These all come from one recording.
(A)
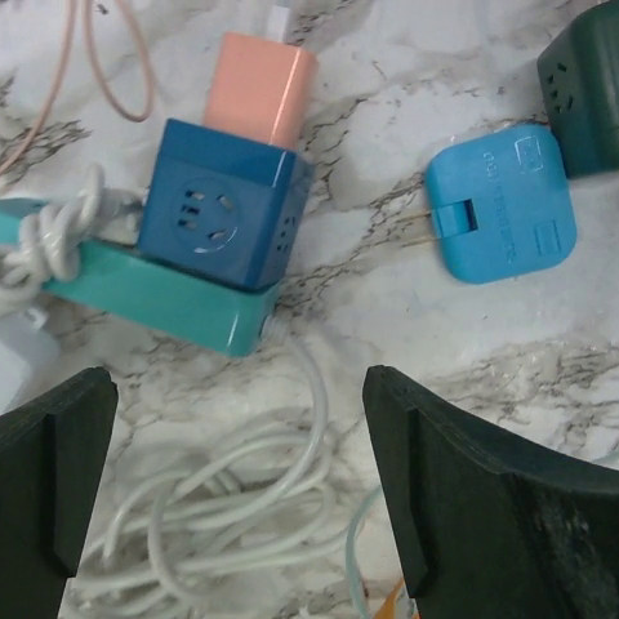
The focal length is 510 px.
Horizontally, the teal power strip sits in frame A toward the left.
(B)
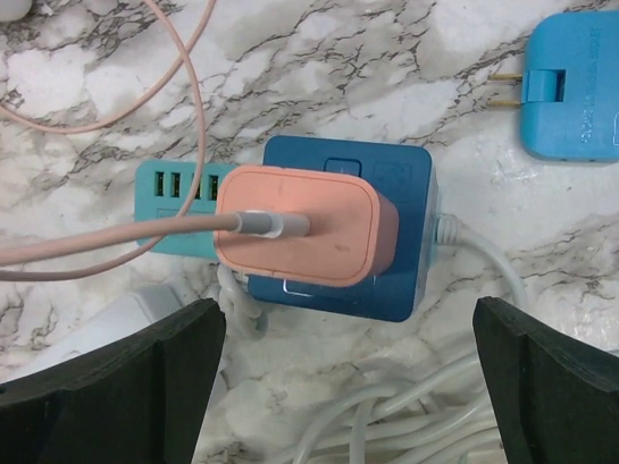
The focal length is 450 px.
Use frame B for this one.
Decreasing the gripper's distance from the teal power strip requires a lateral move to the left.
